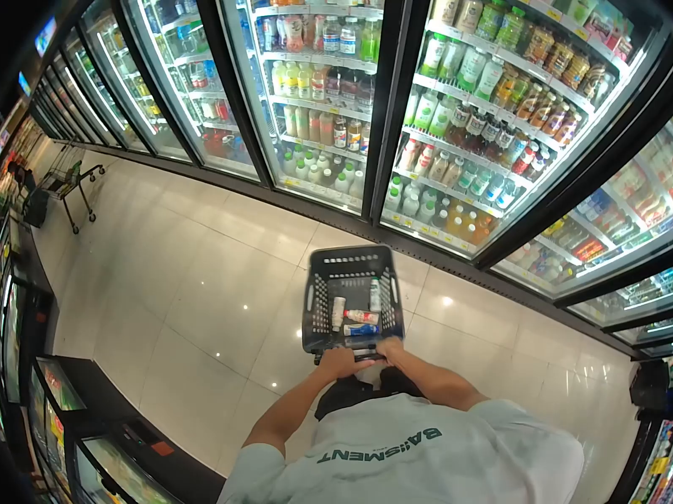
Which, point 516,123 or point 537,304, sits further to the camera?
point 537,304

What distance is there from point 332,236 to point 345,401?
139.6 cm

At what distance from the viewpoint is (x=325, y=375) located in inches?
23.43

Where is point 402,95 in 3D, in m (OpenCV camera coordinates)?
(0.177, -0.456, 0.626)

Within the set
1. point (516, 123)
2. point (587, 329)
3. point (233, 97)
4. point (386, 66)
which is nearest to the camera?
point (386, 66)

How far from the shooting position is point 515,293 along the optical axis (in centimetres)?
157.4

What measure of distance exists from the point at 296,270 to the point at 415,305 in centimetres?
85.8

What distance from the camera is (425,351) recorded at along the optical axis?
1625 millimetres

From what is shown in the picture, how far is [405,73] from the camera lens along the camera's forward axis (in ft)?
1.832

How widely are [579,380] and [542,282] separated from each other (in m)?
1.470

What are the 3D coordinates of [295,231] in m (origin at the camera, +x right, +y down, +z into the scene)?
(-0.314, -0.161, 1.957)

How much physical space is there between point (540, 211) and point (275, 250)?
165.9cm

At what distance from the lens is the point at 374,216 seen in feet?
4.594

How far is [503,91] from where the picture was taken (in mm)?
657

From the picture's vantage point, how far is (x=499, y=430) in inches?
7.82

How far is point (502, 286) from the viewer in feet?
5.148

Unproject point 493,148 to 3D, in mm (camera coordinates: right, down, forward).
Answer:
(695, -490, 948)

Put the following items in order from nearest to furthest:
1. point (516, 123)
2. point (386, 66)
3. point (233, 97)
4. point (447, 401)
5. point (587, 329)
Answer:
1. point (447, 401)
2. point (386, 66)
3. point (516, 123)
4. point (233, 97)
5. point (587, 329)

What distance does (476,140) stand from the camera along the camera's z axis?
89.9cm

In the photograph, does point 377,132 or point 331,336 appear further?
point 331,336

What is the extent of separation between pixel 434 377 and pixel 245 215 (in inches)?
75.19

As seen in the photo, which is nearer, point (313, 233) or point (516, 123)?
point (516, 123)

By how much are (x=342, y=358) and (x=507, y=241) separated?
101.7cm
